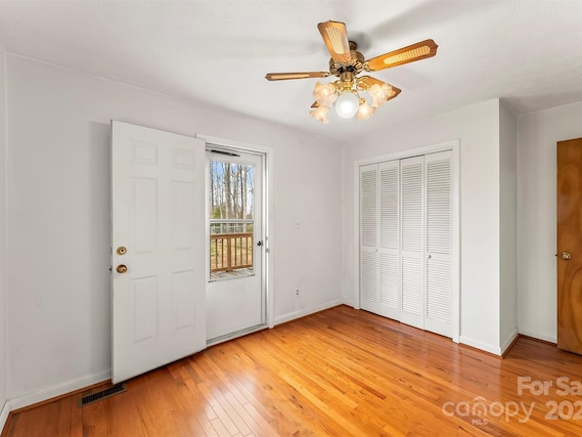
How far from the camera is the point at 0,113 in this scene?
1.81 metres

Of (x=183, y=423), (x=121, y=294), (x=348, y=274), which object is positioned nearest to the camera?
(x=183, y=423)

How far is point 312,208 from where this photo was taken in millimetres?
3759

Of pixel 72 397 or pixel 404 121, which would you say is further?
pixel 404 121

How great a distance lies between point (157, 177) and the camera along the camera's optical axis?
2.42 meters

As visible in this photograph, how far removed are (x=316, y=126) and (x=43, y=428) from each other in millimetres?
3475

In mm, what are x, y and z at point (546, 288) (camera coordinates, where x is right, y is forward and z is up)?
(2698, 2899, -733)

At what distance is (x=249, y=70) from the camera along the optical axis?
2084 millimetres

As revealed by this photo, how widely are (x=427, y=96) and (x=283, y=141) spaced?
1613mm

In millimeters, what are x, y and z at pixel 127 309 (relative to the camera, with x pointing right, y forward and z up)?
(-1305, 2253, -726)

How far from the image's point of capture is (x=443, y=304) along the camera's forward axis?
3030 millimetres

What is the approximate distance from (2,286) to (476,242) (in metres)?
3.83

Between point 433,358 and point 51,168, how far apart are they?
3.52 metres

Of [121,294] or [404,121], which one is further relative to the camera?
[404,121]

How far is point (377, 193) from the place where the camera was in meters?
3.67

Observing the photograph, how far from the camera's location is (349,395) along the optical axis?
207 centimetres

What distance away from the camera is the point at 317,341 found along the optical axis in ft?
9.73

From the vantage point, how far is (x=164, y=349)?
96.5 inches

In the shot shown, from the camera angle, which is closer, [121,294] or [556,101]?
[121,294]

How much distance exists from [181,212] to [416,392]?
7.96 ft

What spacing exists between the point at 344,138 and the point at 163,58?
2.59 meters

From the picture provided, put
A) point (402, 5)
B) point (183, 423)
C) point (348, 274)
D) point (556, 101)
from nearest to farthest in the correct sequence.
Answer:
point (402, 5)
point (183, 423)
point (556, 101)
point (348, 274)

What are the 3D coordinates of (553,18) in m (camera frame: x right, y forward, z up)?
(1.44, 1.50, 1.09)
